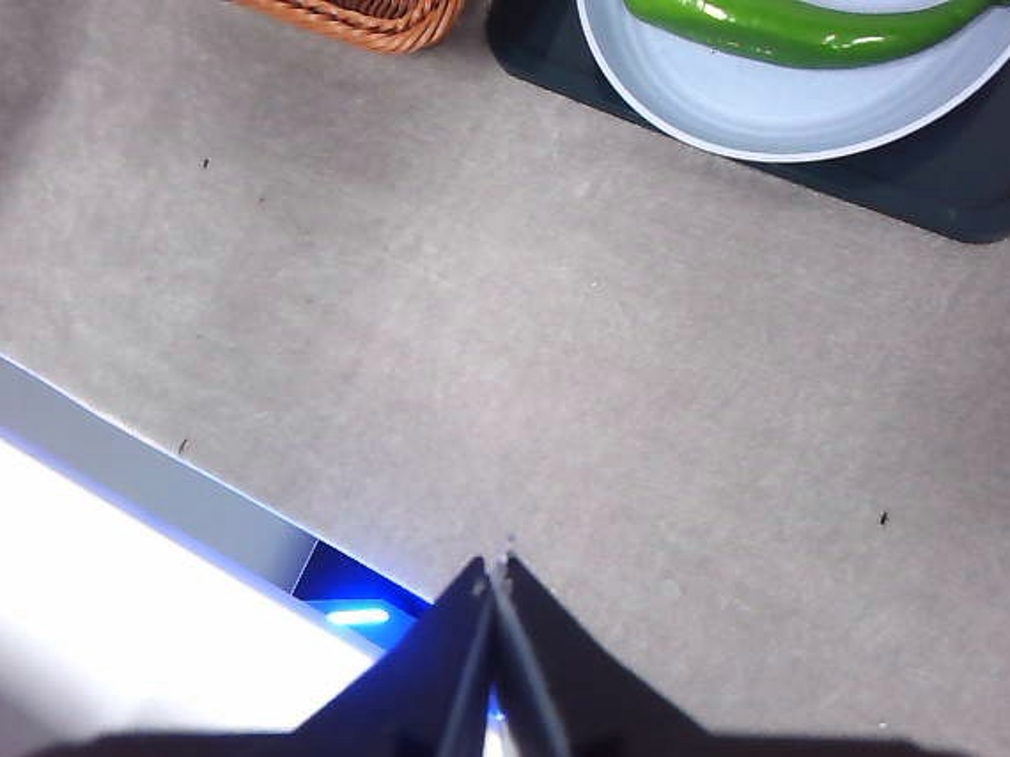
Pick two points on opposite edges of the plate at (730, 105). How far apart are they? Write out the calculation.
Actual size ~ 14.9 cm
Edge pixels: (610, 80), (986, 80)
Size in pixels = 986 - 610 = 376 px
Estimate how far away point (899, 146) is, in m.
0.35
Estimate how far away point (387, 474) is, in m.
0.40
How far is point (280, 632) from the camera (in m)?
0.39
